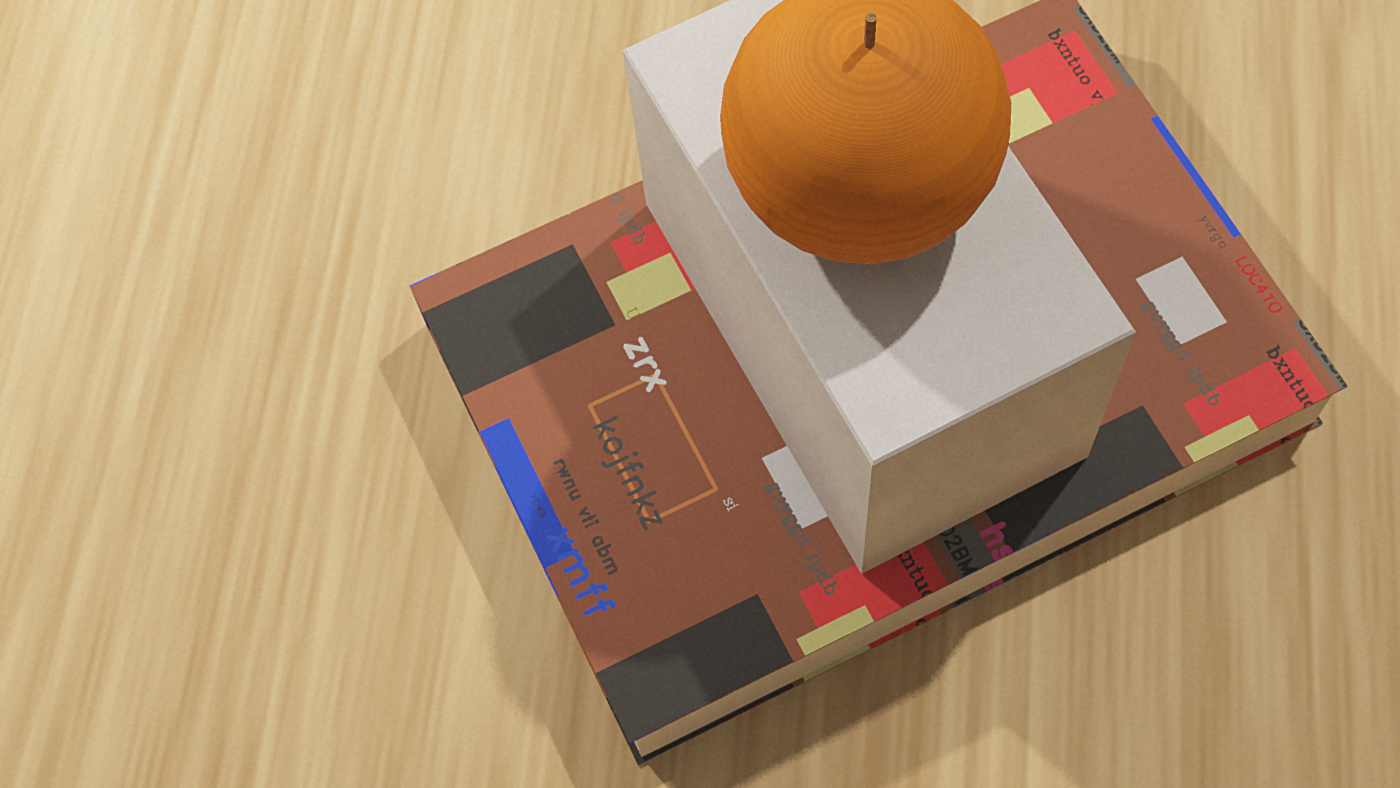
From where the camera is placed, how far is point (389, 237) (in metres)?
0.604

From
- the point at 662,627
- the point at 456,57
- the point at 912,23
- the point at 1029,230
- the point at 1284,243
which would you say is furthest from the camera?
the point at 456,57

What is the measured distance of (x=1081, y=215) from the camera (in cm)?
56.3

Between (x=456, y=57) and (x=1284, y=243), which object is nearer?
(x=1284, y=243)

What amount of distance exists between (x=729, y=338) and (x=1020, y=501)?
0.095 meters

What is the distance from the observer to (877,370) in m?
0.453

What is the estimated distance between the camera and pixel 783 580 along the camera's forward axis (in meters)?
0.522

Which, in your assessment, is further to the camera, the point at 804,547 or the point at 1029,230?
the point at 804,547

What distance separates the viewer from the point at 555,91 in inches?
24.54

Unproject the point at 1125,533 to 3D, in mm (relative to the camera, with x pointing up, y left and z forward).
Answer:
(-41, -126, 552)

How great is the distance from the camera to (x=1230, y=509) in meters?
0.554

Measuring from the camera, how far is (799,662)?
20.59 inches

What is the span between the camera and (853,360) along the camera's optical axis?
455 mm

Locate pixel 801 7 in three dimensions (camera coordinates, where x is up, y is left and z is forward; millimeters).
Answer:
(88, -23, 426)

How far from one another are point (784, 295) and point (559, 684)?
14.8cm

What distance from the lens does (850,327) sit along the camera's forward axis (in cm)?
45.8

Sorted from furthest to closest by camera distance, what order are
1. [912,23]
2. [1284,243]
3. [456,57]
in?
[456,57], [1284,243], [912,23]

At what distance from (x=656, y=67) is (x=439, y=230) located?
0.139m

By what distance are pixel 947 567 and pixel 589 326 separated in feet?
0.418

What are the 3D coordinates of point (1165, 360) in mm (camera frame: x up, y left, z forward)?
(10, -135, 543)

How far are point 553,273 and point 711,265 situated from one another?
66 millimetres

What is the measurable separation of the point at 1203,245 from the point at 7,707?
14.89 inches

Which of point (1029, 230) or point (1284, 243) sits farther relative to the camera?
point (1284, 243)
